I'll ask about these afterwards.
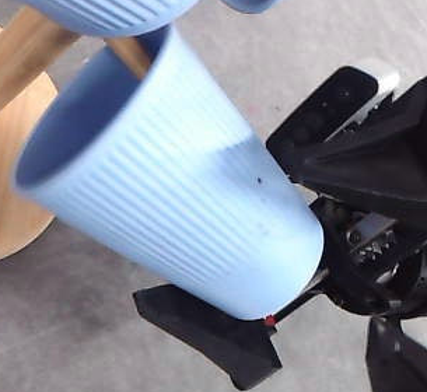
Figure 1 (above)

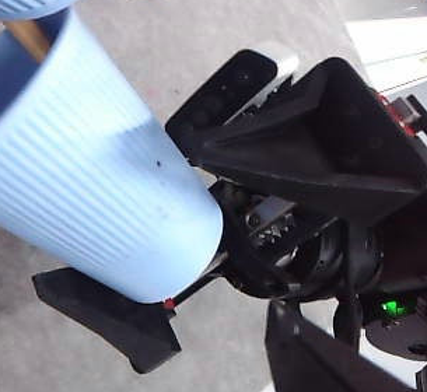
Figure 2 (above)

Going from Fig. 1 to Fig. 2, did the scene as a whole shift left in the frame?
yes

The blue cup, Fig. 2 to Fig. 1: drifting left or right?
right

